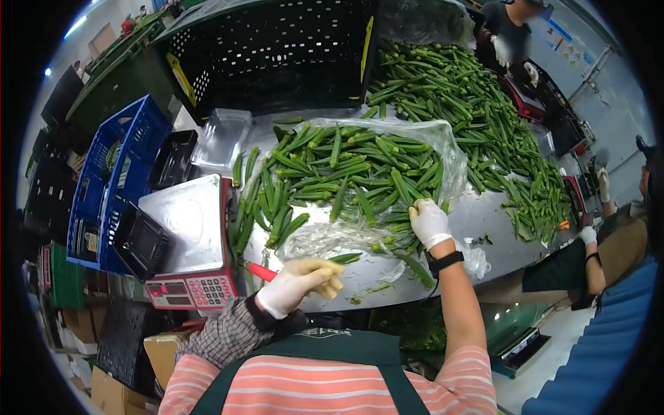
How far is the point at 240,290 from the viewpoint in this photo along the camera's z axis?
1.479 ft

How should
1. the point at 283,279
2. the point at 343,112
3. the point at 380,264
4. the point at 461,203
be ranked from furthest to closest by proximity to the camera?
the point at 343,112 → the point at 461,203 → the point at 380,264 → the point at 283,279

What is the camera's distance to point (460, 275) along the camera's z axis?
1.042 ft

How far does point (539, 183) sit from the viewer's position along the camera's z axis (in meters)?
0.584

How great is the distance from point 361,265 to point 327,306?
5.02 inches

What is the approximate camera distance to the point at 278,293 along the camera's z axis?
0.874 ft

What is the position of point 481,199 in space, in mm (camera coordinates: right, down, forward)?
(453, -29, 565)

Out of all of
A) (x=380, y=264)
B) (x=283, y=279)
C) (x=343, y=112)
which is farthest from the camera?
(x=343, y=112)

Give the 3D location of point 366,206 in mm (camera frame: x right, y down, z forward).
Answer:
(62, -6, 496)

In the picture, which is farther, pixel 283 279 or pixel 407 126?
pixel 407 126

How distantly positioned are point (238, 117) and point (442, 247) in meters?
0.668

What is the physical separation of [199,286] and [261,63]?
82.6cm

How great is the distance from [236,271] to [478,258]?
0.620m

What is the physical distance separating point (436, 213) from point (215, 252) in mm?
451

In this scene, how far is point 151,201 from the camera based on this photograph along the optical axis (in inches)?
15.52

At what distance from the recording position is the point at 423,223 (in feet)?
1.299

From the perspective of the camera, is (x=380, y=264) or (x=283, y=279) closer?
(x=283, y=279)

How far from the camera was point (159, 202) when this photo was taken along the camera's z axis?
397mm

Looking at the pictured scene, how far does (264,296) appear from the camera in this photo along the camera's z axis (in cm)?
26.6

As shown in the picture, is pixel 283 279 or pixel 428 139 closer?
pixel 283 279

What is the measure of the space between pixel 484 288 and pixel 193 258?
1.785 metres

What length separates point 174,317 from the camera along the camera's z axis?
3.295ft

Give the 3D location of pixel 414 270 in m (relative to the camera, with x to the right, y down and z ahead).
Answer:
(0.184, 0.152, 0.483)
